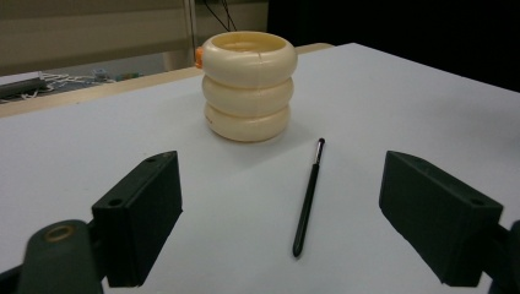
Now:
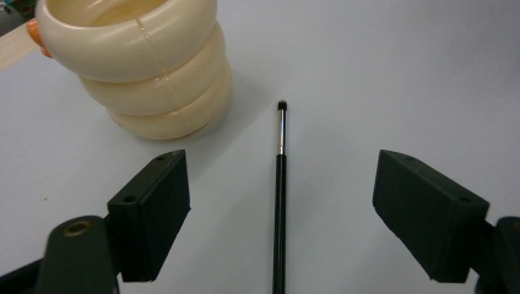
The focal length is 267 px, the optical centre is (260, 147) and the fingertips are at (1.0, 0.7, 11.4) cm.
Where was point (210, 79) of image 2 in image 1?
[280, 105]
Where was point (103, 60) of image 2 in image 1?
[231, 68]
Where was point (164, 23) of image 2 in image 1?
[271, 60]
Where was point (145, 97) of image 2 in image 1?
[241, 100]
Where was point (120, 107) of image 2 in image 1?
[220, 104]
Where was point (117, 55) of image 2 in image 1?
[240, 67]
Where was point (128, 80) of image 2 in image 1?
[237, 84]
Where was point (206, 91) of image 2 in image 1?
[275, 113]
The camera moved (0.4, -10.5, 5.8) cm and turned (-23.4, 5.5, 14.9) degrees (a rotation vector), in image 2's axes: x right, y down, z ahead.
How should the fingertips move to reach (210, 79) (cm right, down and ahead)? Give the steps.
Match in image 1: (280, 105)
Lens distortion: small
Corrected for the turn = (280, 105) rotated by (23.4, -5.5, -14.9) degrees = (226, -22)
Parallax in y = -22 - 79 = -101 px
Pixels from centre = -22 - 147 = -169 px
Depth = (focal length · move down - pixels from centre · move ahead) / parallax = (267 · (-10.5) - (-169) · 5.8) / (-101) = (-2803.5 - (-980.2)) / (-101) = -1823.3 / (-101) = 18.1 cm
Right of the camera = (x - centre x) · depth / focal length = (210 - 260) · 18.1 / 267 = -3.4 cm
Down from the camera = (y - centre y) · depth / focal length = (79 - 147) · 18.1 / 267 = -4.6 cm
From the fingertips = (right, down, depth) - fingertips = (-3.4, -4.6, 18.1) - (1.0, 0.7, 11.4) = (-4.4, -5.3, 6.7) cm
Between the fingers? no
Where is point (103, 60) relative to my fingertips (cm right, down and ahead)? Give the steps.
Match in image 1: (231, 68)
Lens distortion: small
Corrected for the turn = (231, 68) rotated by (23.4, -5.5, -14.9) degrees = (153, -60)
Parallax in y = -60 - 60 = -120 px
Pixels from centre = -60 - 147 = -207 px
Depth = (focal length · move down - pixels from centre · move ahead) / parallax = (267 · (-10.5) - (-207) · 5.8) / (-120) = (-2803.5 - (-1200.6)) / (-120) = -1602.9 / (-120) = 13.4 cm
Right of the camera = (x - centre x) · depth / focal length = (103 - 260) · 13.4 / 267 = -7.9 cm
Down from the camera = (y - centre y) · depth / focal length = (60 - 147) · 13.4 / 267 = -4.4 cm
From the fingertips = (right, down, depth) - fingertips = (-7.9, -4.4, 13.4) - (1.0, 0.7, 11.4) = (-8.9, -5.1, 2.0) cm
Between the fingers? no
